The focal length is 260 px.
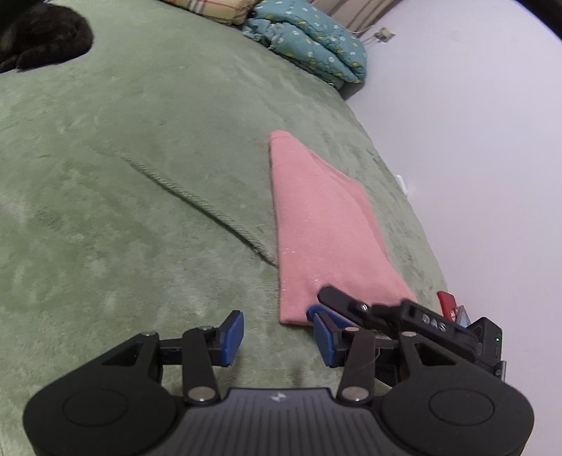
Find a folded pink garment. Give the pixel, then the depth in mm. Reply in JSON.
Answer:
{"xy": [322, 225], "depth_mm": 312}

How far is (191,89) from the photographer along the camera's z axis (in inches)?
13.83

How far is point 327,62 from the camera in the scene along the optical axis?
3.346 feet

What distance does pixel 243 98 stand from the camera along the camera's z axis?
17.34 inches

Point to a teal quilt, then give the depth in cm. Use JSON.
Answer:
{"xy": [309, 49], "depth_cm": 95.0}

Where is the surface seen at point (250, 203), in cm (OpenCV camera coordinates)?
(-3.2, -5.9, 30.1)

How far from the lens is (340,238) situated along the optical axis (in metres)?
0.319

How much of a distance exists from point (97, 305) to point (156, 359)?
0.365 ft

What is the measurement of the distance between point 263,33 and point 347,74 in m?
0.482

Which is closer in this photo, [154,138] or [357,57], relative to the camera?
[154,138]

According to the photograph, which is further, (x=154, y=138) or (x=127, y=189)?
(x=154, y=138)

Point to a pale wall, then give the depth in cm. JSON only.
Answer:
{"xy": [474, 140], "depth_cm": 65.0}

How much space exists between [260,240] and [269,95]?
0.439 metres

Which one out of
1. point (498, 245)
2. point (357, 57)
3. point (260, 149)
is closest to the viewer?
point (260, 149)

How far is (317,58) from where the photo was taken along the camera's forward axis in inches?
39.04

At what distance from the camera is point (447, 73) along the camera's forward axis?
2.412ft

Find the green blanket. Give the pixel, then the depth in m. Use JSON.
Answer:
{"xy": [140, 175], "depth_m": 0.224}

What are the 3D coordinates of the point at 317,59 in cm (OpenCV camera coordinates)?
(18.8, -94.6, 99.6)

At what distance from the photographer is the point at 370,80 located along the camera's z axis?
1120 millimetres

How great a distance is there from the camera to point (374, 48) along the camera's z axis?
1117 millimetres

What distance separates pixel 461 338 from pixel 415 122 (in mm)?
1035
